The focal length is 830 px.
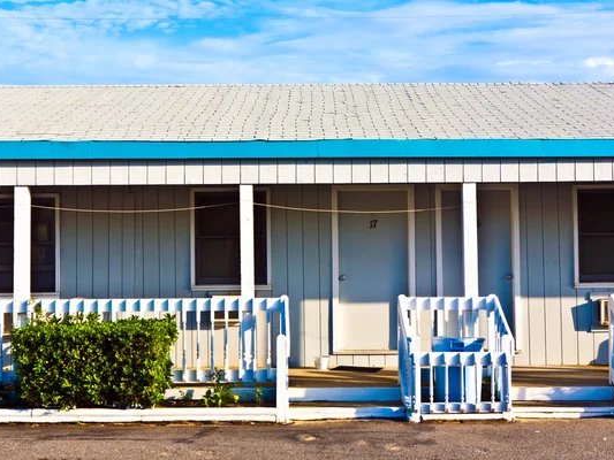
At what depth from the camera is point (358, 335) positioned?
1047cm

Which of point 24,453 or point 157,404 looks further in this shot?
point 157,404

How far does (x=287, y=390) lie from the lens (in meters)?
7.99

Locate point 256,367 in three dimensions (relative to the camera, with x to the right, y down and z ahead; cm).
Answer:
(-56, 152, 911)

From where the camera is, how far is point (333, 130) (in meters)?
9.38

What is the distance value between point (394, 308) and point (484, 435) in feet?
11.3

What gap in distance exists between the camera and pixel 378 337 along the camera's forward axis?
1049 centimetres

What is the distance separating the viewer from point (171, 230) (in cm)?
1037

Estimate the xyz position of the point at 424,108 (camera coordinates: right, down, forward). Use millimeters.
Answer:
(1546, -1599, 10869)

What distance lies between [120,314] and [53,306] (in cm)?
138

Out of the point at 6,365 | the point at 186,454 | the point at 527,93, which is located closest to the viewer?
the point at 186,454

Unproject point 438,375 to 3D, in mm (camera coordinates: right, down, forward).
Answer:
(1272, 1412, 8004)

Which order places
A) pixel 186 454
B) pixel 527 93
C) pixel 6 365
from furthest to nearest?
pixel 527 93 > pixel 6 365 > pixel 186 454

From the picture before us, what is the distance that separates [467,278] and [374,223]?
1.89 metres

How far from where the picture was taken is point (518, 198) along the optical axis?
10.3 metres

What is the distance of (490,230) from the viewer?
10.5m

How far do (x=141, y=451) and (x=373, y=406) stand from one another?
2494 millimetres

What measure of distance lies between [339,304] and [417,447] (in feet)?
12.3

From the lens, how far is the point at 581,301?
33.9 ft

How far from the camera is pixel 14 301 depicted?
8.65m

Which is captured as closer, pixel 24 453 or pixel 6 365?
pixel 24 453

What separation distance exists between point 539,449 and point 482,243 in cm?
409

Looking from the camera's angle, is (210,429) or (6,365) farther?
(6,365)
